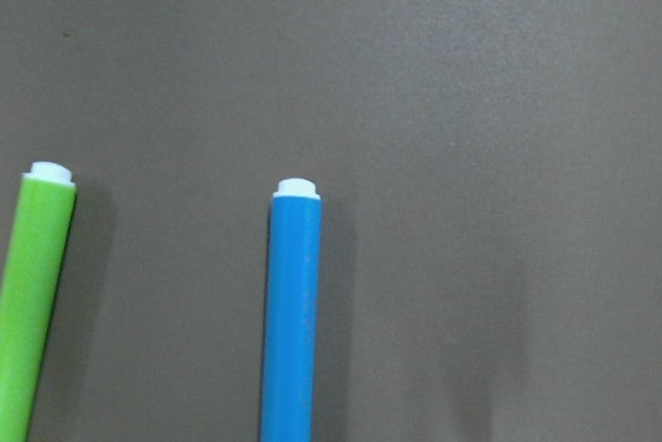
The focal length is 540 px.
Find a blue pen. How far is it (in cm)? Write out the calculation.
Location: (297, 206)
Endpoints: (265, 351), (313, 354)
Apparent size = √((313 - 265)² + (354 - 351)²) = 48 px
True size ≈ 1.5 cm
Depth = focal length × true size / apparent size = 540 × 1.5 / 48 = 16.9 cm
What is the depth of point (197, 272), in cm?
17.9
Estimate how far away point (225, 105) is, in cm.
18.1
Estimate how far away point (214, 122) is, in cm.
18.1
